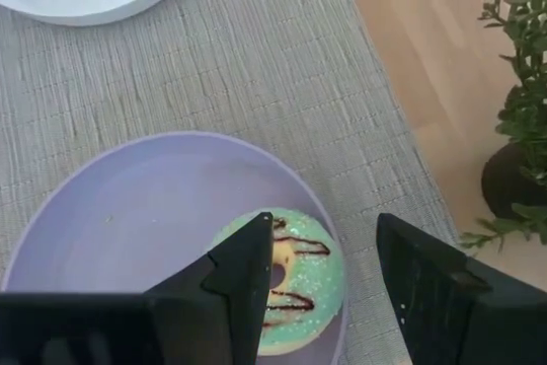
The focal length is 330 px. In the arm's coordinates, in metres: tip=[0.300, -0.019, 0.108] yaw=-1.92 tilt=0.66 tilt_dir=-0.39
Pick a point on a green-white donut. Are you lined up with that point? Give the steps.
Green-white donut: pixel (297, 278)
Going straight down, the gripper lands at: (308, 258)
Gap right in the image ~ -0.007 m
Gap up in the image ~ -0.011 m
Image right, in the arm's axes = (cos(yaw), sin(yaw)) = (cos(-1.92), sin(-1.92)) = (-0.342, -0.940)
Image up, in the arm's axes = (-sin(yaw), cos(yaw)) = (0.940, -0.342)
Move = gap right * image right + gap up * image up = -0.007 * (-0.342, -0.940) + (-0.011) * (0.940, -0.342) = (-0.008, 0.010) m
New position = tip + move = (0.300, -0.019) + (-0.008, 0.010) = (0.292, -0.009) m
Distance to move = sqrt((-0.008)**2 + 0.010**2) = 0.013 m
Lined up (within 0.02 m)? 0.013 < 0.02, so yes
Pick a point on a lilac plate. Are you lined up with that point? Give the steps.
Lilac plate: pixel (121, 223)
Going straight down, the gripper lands at: (308, 258)
Gap right in the image ~ -0.122 m
Gap up in the image ~ 0.025 m
Image right, in the arm's axes = (cos(yaw), sin(yaw)) = (cos(-1.92), sin(-1.92)) = (-0.342, -0.940)
Image up, in the arm's axes = (-sin(yaw), cos(yaw)) = (0.940, -0.342)
Move = gap right * image right + gap up * image up = -0.122 * (-0.342, -0.940) + 0.025 * (0.940, -0.342) = (0.065, 0.106) m
New position = tip + move = (0.300, -0.019) + (0.065, 0.106) = (0.365, 0.087) m
Distance to move = sqrt(0.065**2 + 0.106**2) = 0.124 m
Lined up (within 0.02 m)? 0.124 >= 0.02, so no
